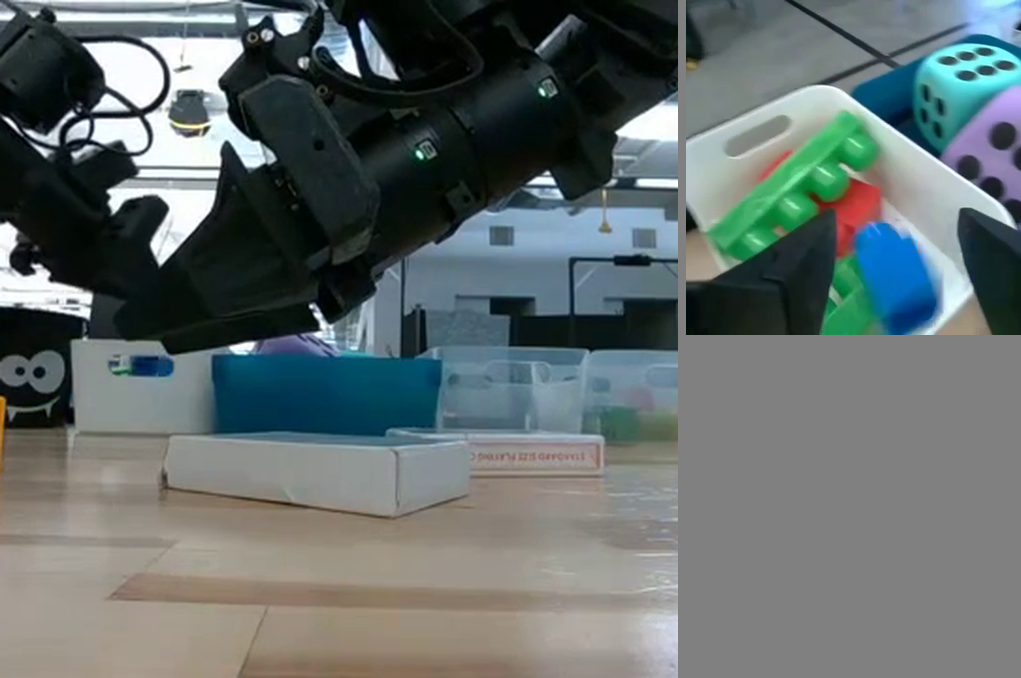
the blue brick at (894,271) depth - 14.3 cm.
end effector centering move for the blue brick at (894,271) - 0.1 cm to the left and 3.8 cm down.
